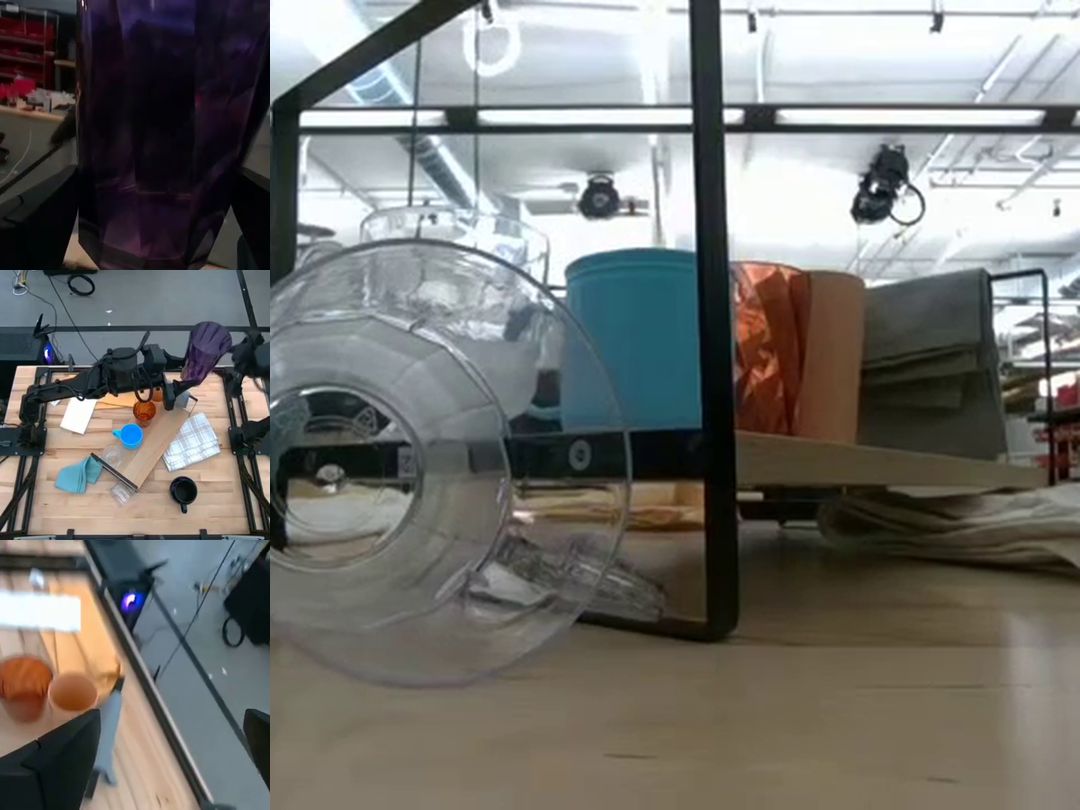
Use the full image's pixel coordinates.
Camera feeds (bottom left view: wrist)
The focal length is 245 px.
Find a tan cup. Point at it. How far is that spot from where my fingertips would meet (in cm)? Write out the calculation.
Where the fingertips would meet: pixel (177, 718), depth ≈ 10.9 cm
Tan cup: pixel (71, 692), depth ≈ 41.6 cm
Ahead = object depth − fingertip depth = 41.6 − 10.9 = 30.7 cm
Right of the fingertips ≈ -15.1 cm
Down from the fingertips ≈ 0.9 cm
Straight-line distance = √(ahead² + right² + down²) = √(30.7² + (-15.1)² + 0.9²) = 34.2 cm
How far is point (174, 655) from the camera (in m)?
1.947
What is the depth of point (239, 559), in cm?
330.3
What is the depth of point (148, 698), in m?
0.641
